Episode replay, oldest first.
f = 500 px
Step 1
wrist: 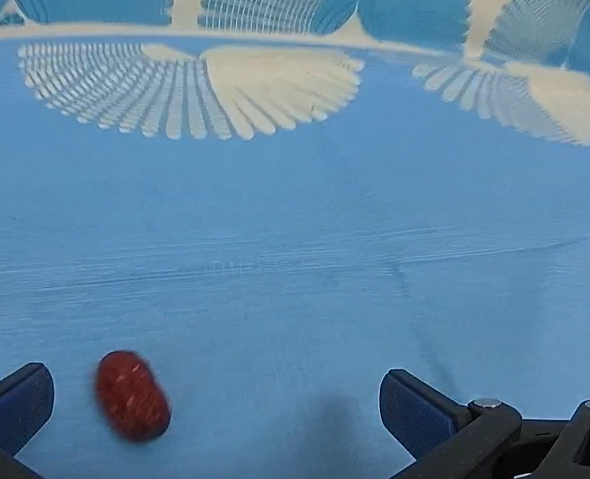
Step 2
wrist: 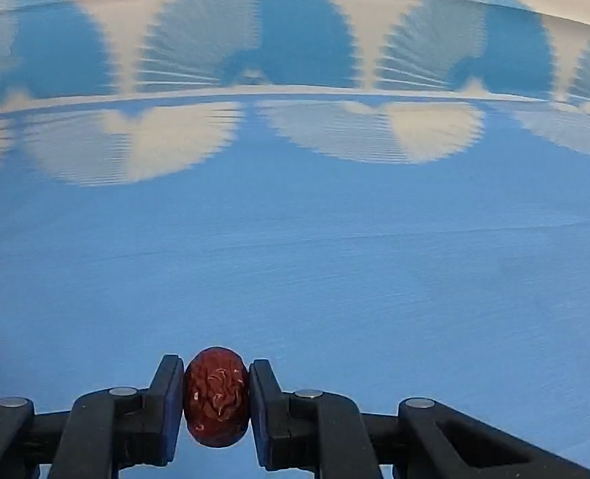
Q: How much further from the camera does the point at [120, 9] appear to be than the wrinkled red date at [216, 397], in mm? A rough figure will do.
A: about 432mm
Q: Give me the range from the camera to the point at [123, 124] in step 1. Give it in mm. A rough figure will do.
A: about 297mm
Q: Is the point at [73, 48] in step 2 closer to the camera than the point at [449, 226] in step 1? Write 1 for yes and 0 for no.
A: 0
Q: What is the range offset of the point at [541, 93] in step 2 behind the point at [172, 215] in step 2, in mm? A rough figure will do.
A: about 191mm
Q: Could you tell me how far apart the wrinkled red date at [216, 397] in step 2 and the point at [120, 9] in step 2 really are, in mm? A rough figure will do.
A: about 573mm
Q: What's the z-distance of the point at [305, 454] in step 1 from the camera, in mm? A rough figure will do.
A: about 160mm
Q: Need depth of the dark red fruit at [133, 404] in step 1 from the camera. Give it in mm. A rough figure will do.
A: about 150mm
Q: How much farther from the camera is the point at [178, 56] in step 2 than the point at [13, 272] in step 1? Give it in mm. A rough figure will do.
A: 391mm
